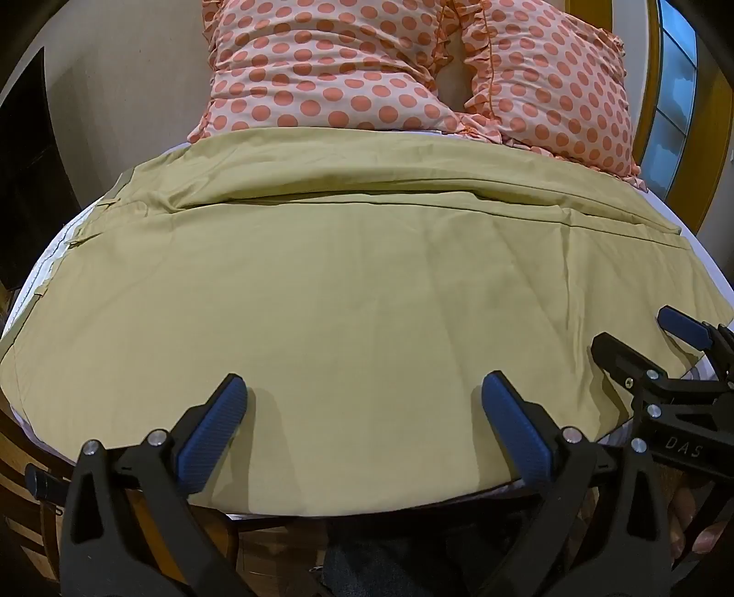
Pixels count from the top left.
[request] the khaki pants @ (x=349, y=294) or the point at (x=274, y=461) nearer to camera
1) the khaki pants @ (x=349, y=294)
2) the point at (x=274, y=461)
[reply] 2)
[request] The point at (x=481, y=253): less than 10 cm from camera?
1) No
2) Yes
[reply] 1)
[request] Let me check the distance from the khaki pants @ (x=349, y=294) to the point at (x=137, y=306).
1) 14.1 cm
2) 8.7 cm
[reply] 1)
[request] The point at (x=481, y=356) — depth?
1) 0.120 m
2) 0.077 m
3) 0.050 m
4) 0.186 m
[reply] 1)
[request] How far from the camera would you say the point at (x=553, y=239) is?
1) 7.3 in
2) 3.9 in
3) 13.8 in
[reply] 1)
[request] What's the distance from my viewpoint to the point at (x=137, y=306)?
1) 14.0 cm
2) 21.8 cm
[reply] 1)
